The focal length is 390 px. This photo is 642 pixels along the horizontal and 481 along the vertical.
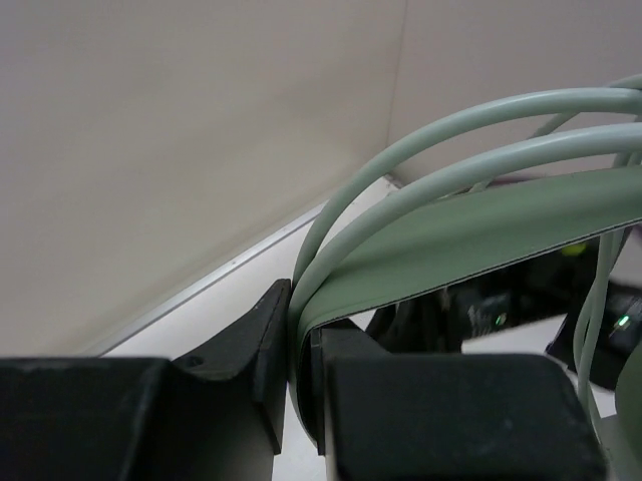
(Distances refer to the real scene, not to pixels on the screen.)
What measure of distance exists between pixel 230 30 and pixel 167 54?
9.0 centimetres

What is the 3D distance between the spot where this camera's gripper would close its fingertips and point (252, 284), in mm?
614

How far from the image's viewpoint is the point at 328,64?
65.3 cm

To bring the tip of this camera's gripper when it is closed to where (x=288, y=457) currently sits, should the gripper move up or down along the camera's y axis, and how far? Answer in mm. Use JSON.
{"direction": "down", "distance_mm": 292}

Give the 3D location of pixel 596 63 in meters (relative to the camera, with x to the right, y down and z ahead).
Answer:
(0.378, -0.253, 0.538)

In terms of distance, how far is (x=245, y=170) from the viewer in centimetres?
67.7

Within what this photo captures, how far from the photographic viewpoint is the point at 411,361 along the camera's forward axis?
1.32 inches

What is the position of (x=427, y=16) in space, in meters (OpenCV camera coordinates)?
(0.185, -0.408, 0.690)

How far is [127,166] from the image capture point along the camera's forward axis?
52.7 centimetres

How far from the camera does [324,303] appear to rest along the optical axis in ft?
0.340

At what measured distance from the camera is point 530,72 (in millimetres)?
611

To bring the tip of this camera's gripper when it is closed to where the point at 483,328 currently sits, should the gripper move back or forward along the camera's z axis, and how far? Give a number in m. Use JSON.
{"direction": "forward", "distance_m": 0.169}

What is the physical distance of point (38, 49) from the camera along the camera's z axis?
0.386 metres

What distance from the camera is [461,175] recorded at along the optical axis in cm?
9.0

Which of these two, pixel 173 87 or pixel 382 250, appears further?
pixel 173 87

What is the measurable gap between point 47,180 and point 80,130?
0.244ft

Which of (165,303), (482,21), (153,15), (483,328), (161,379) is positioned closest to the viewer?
(161,379)

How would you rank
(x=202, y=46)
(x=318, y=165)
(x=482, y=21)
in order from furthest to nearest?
(x=318, y=165)
(x=482, y=21)
(x=202, y=46)

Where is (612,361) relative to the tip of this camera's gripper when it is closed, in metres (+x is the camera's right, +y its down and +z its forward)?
(0.216, 0.068, 0.133)

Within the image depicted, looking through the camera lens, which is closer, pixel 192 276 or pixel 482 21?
pixel 482 21

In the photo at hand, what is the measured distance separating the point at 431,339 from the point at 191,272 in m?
0.558

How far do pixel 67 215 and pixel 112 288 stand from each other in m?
0.172

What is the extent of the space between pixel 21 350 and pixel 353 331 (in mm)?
706

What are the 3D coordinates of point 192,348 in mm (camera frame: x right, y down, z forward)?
(-225, 175, 670)

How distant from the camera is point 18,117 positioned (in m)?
0.410

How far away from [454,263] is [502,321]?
0.261 metres

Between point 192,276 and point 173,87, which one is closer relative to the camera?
point 173,87
